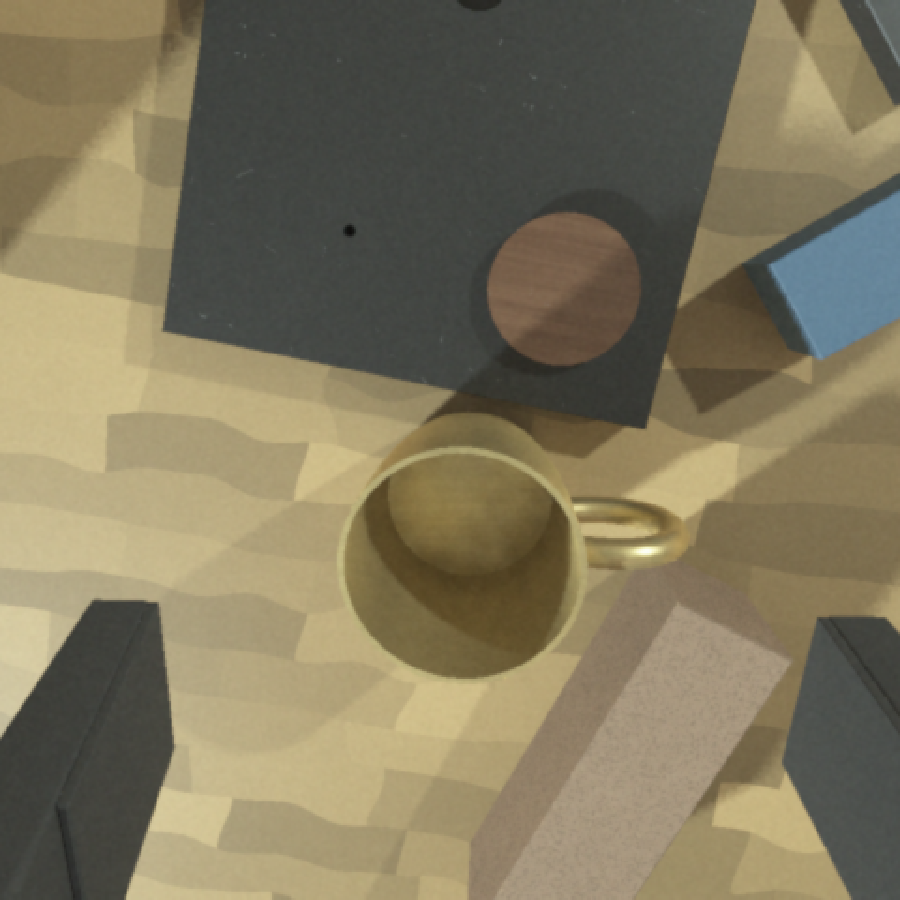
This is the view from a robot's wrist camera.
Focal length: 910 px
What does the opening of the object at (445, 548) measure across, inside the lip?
0.072 metres
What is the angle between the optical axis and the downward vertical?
12 deg
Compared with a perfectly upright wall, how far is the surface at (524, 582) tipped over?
4 deg
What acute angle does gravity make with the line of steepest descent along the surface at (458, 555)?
90 deg
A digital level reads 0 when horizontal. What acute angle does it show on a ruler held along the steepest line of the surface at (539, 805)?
89 deg
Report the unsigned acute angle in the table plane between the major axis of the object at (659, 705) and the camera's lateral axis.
63 deg
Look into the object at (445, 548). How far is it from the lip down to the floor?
0.084 metres
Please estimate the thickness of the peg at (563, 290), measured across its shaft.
0.051 metres
